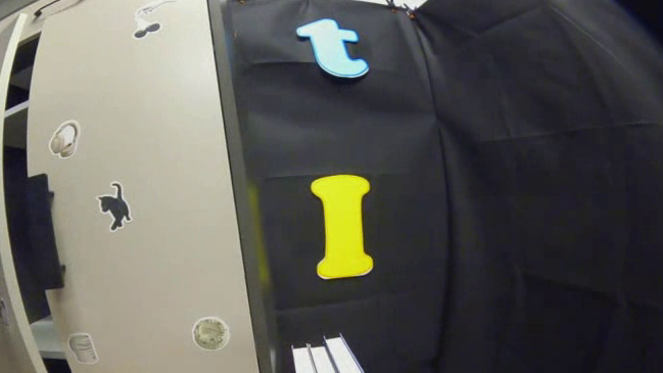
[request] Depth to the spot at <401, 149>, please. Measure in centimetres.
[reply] 95.0 centimetres
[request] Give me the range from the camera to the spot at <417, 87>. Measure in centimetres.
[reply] 101.5 centimetres
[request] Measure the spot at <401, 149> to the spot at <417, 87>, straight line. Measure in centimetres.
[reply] 27.2 centimetres
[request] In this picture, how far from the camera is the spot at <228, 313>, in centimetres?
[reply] 32.6 centimetres
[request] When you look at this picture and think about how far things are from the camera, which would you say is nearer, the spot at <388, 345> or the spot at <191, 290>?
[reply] the spot at <191, 290>
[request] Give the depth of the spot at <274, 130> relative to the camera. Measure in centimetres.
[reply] 82.3 centimetres
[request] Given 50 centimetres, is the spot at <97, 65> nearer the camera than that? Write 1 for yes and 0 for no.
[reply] 1
